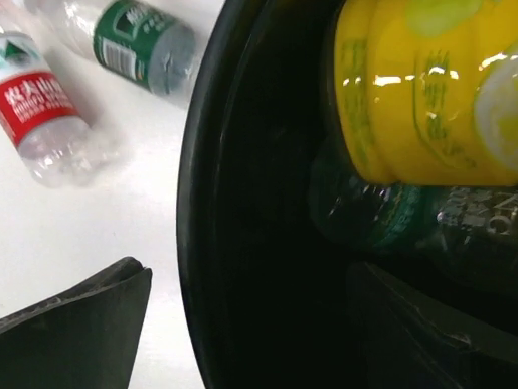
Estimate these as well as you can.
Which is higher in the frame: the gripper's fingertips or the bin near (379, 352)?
The gripper's fingertips are higher in the frame.

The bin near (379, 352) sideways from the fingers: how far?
About 3.5 centimeters to the right, I think.

